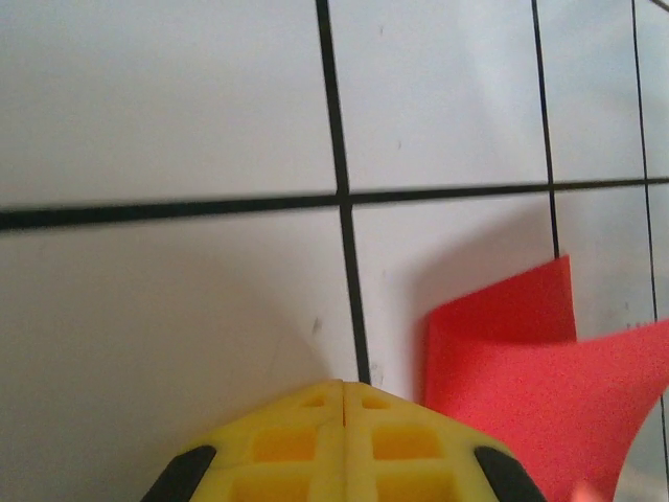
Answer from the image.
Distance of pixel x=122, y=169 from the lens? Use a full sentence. Looking through the camera, pixel x=122, y=169 is about 7.1 centimetres away.
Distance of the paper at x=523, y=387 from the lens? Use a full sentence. Looking through the camera, the paper at x=523, y=387 is about 13.4 centimetres away.
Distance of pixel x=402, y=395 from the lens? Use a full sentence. Looking through the camera, pixel x=402, y=395 is about 10.9 centimetres away.
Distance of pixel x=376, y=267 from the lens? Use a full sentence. Looking through the camera, pixel x=376, y=267 is about 10.5 centimetres away.
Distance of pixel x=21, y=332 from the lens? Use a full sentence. Looking through the camera, pixel x=21, y=332 is about 6.3 centimetres away.
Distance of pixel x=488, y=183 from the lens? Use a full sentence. Looking through the camera, pixel x=488, y=183 is about 13.3 centimetres away.
